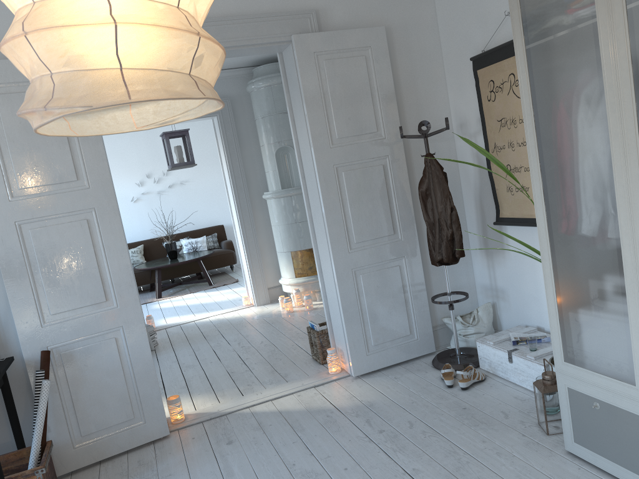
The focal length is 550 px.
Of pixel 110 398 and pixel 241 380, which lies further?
pixel 241 380

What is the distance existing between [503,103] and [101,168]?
248 cm

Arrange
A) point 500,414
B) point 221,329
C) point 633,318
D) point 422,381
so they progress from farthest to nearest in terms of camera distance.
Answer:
point 221,329
point 422,381
point 500,414
point 633,318

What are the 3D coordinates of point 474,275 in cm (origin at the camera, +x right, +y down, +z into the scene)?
(119, 20, 424)

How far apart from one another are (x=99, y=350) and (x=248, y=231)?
3521mm

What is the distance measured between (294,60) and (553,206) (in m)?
2.56

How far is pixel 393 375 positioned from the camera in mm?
3810

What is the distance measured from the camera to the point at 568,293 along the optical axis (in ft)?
15.0

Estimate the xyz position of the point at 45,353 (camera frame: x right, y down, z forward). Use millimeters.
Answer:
(-1512, 572, 3051)

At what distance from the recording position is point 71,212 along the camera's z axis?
3.16 m

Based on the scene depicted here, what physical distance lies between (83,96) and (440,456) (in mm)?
2467

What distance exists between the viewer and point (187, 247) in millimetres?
9811

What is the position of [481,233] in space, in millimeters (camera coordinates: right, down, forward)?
(1182, -117, 4040)

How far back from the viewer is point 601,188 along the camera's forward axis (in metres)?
4.24

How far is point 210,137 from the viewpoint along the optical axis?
10.4m

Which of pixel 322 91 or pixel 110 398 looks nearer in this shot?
pixel 110 398

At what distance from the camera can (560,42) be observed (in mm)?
4632

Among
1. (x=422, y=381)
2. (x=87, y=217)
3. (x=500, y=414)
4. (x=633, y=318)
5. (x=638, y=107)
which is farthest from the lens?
(x=638, y=107)

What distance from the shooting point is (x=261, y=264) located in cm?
673

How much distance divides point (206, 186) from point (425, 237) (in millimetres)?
7064

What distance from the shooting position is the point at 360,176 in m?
3.77

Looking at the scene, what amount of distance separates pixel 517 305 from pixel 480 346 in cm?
46

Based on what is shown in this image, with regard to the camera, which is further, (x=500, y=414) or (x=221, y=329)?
(x=221, y=329)
